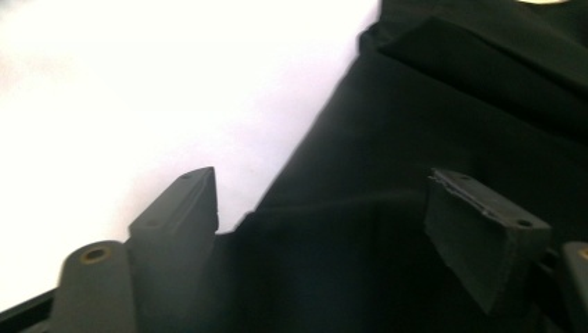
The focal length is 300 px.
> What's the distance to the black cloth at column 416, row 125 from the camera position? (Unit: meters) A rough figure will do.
0.16
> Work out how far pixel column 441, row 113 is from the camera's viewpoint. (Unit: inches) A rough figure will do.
7
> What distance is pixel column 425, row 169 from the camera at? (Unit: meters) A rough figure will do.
0.14
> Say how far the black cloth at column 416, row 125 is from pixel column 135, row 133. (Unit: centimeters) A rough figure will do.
16
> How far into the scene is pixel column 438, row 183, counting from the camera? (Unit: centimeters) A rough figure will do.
9
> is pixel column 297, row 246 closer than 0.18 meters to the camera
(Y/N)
Y
